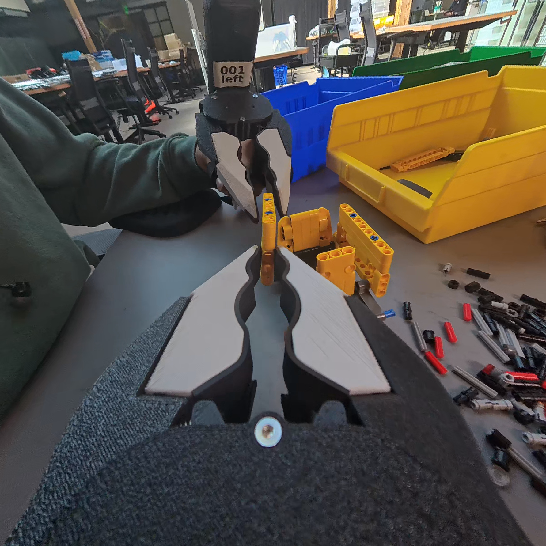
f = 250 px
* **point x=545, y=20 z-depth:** 3.40 meters
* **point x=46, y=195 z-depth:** 0.32 meters
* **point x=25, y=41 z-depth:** 4.47 meters
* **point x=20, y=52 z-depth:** 4.37 meters
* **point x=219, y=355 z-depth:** 0.07 meters
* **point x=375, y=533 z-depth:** 0.04 meters
